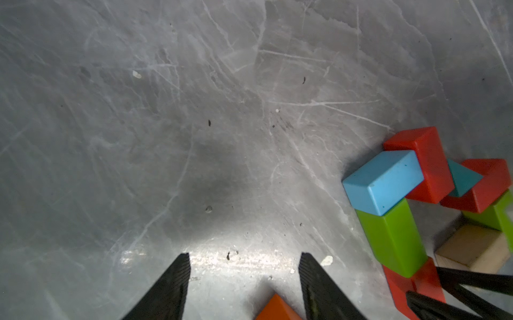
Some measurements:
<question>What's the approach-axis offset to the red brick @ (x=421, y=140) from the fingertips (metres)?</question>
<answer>0.083 m.</answer>
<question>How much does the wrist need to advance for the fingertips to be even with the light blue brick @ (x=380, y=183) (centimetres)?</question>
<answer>5.9 cm.</answer>
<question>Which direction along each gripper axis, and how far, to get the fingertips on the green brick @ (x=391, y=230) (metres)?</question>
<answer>Right 0.116 m, then down 0.028 m, then forward 0.046 m.</answer>
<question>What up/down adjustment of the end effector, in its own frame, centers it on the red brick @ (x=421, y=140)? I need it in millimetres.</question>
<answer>Up 32 mm.</answer>
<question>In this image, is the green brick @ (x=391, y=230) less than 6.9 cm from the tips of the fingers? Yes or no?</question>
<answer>No.</answer>
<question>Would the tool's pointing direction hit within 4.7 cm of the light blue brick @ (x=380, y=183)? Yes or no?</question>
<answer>No.</answer>
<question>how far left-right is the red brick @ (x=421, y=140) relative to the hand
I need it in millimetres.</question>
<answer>Right 147 mm.</answer>
